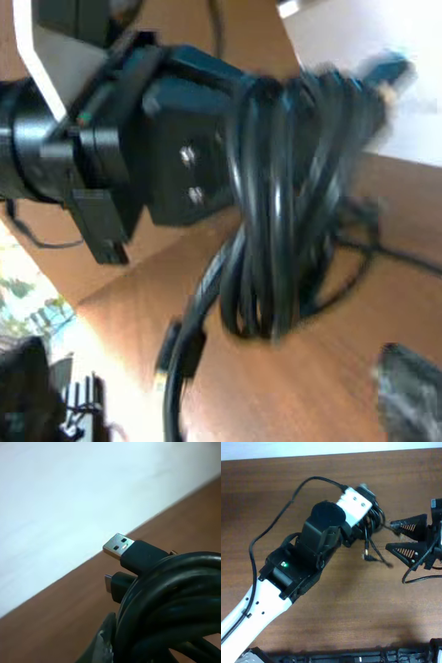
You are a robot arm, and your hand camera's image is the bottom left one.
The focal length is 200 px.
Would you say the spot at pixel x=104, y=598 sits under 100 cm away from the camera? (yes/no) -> Yes.
